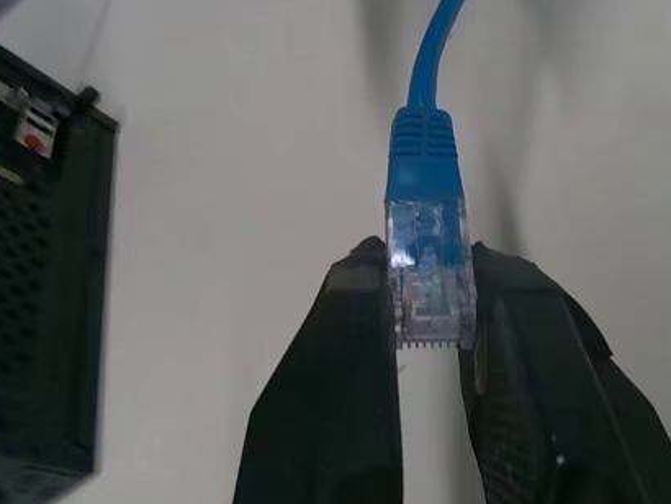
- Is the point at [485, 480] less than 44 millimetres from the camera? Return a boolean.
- False
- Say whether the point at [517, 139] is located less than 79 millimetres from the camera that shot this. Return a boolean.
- False
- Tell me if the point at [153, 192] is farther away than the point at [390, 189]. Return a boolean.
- True
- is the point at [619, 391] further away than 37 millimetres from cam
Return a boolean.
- True
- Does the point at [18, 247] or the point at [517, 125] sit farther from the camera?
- The point at [18, 247].
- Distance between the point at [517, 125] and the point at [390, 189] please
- 84 millimetres.
